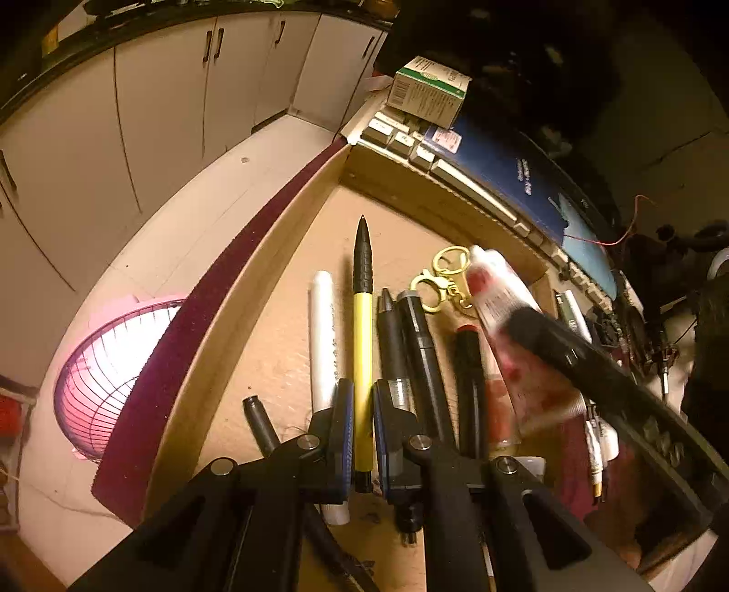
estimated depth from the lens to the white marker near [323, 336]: 13.4 centimetres
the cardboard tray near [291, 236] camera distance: 14.5 centimetres
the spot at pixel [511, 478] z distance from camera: 5.9 centimetres
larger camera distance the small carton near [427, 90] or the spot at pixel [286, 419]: the small carton near [427, 90]
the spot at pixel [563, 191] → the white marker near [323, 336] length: 40.6 centimetres
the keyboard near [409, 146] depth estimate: 22.5 centimetres
